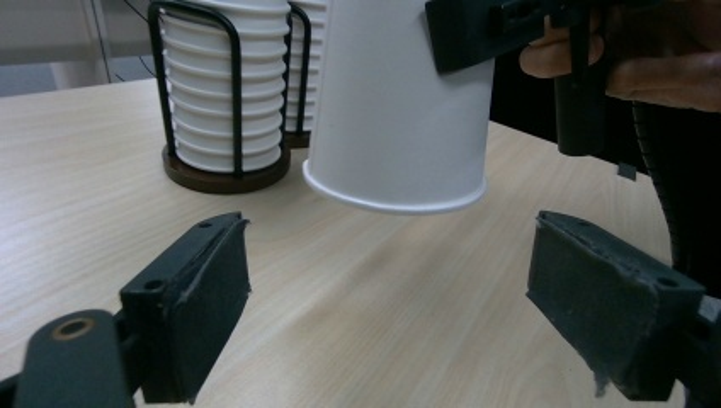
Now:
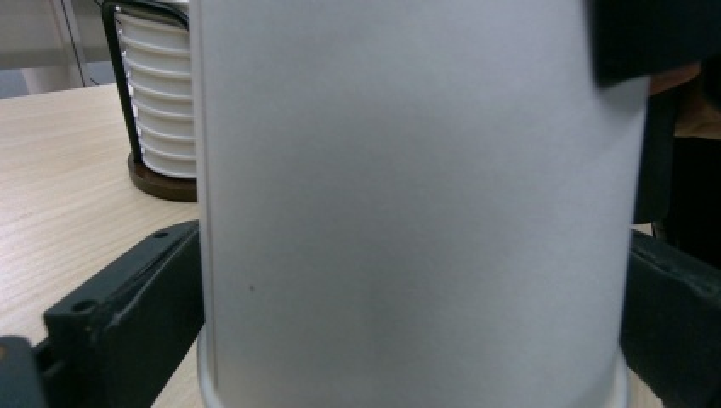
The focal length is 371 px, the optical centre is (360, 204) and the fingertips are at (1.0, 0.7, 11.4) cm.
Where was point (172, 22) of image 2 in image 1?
[213, 24]
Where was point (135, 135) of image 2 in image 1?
[170, 129]
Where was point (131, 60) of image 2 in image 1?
[172, 58]
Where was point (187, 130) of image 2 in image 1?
[221, 125]
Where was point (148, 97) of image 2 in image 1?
[185, 94]
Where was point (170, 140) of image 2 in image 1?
[204, 135]
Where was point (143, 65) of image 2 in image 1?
[182, 63]
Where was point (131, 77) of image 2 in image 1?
[170, 74]
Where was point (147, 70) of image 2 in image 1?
[185, 68]
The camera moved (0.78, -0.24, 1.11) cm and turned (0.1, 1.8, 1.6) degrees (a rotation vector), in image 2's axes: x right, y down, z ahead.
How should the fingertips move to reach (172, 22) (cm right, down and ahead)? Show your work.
Same point in image 1: (213, 24)
Lens distortion: small
Without the rotation = (213, 24) rotated by (-0.1, -1.8, -1.6) degrees = (194, 27)
Disparity in x = 194 - 172 = 22 px
Pixels from centre = 194 - 360 = -166 px
Depth = (focal length * move right - pixels from centre * move ahead) / disparity = (371 * 0.78 - (-166) * 1.11) / 22 = (289.38 - (-184.26)) / 22 = 473.64 / 22 = 21.5 cm
Right of the camera = (x - centre x) * depth / focal length = (172 - 360) * 21.5 / 371 = -10.9 cm
Down from the camera = (y - centre y) * depth / focal length = (22 - 204) * 21.5 / 371 = -10.5 cm
Offset = (right, down, depth) - fingertips = (-10.9, -10.5, 21.5) - (1.0, 0.7, 11.4) = (-11.9, -11.2, 10.1) cm
Between the fingers? no
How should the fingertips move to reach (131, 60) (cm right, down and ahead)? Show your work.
Same point in image 1: (172, 58)
Lens distortion: small
Without the rotation = (172, 58) rotated by (-0.1, -1.8, -1.6) degrees = (153, 62)
Disparity in x = 153 - 131 = 22 px
Pixels from centre = 153 - 360 = -207 px
Depth = (focal length * move right - pixels from centre * move ahead) / disparity = (371 * 0.78 - (-207) * 1.11) / 22 = (289.38 - (-229.77)) / 22 = 519.15 / 22 = 23.6 cm
Right of the camera ≈ -14.8 cm
Down from the camera ≈ -9.3 cm
Offset = (right, down, depth) - fingertips = (-14.8, -9.3, 23.6) - (1.0, 0.7, 11.4) = (-15.8, -10.0, 12.2) cm
Between the fingers? no
